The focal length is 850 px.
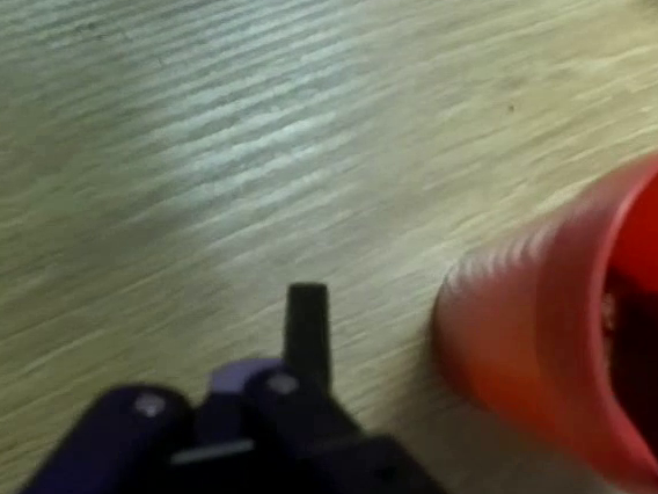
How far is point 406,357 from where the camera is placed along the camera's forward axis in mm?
251

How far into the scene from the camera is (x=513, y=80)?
0.891 feet

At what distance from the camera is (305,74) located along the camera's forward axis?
0.26 m

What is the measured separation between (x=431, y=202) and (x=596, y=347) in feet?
0.39

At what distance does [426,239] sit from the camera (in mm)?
258

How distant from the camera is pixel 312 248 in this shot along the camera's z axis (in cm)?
24.9

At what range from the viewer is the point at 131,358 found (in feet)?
0.77

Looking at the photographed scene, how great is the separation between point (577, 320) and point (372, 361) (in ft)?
0.35

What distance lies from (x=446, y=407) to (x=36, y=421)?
0.381 ft

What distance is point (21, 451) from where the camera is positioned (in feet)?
0.73

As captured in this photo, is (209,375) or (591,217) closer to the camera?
(591,217)

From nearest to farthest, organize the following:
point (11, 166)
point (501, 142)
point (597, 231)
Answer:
point (597, 231) → point (11, 166) → point (501, 142)

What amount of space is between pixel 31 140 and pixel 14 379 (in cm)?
6.6

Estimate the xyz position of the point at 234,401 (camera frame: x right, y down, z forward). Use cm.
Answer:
(-1.4, 2.3, 12.7)

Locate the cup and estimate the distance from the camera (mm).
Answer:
(527,325), 171 mm

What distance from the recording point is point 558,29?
278mm

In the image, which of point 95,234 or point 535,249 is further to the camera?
point 95,234

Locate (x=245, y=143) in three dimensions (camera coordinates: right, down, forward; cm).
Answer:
(-2.5, -3.0, 24.9)
